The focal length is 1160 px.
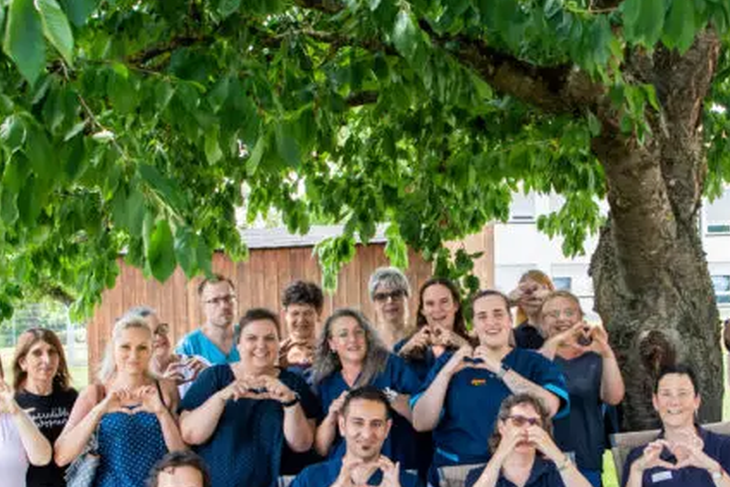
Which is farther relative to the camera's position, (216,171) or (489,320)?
(216,171)

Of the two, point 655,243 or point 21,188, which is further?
point 655,243

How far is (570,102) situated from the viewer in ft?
18.5

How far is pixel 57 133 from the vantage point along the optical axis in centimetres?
315

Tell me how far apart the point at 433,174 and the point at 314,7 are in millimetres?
2972

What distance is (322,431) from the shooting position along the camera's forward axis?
5.53 metres

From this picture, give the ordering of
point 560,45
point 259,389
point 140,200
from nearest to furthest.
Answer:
point 140,200 → point 560,45 → point 259,389

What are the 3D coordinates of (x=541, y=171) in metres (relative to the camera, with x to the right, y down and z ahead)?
(1.27, -0.51, 8.25)

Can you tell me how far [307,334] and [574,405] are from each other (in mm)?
1416

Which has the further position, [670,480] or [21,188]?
[670,480]

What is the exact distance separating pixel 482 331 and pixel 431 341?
15.0 inches

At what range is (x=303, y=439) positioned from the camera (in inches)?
218

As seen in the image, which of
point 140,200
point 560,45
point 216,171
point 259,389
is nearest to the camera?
point 140,200

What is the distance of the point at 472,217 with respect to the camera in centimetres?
908

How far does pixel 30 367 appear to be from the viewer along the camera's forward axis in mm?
5775

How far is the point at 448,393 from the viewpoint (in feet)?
18.8

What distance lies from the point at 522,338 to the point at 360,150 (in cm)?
263

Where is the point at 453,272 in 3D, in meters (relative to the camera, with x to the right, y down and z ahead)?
(0.70, 0.23, 9.07)

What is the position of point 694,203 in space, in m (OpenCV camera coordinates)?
(1.89, -0.23, 6.55)

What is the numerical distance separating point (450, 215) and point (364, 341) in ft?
9.96

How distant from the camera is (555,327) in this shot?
20.0 ft

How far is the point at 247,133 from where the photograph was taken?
155 inches

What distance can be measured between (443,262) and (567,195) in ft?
4.58
